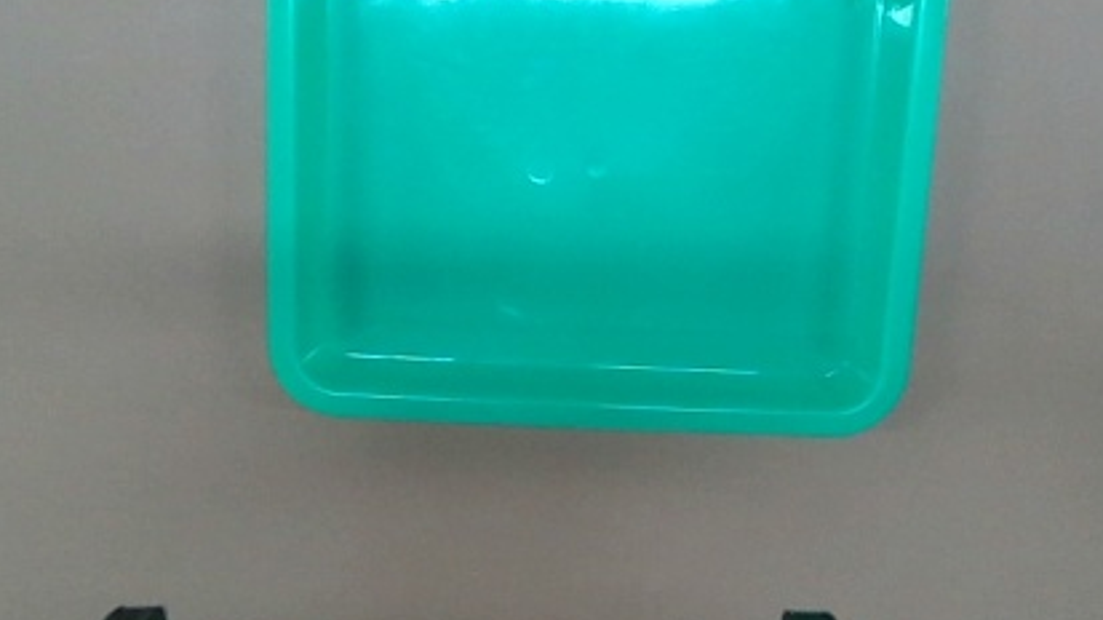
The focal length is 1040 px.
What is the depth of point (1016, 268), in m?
0.558
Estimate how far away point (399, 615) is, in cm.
59.1
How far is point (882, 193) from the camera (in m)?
0.536
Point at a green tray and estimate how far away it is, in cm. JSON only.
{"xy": [602, 150], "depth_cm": 54.6}
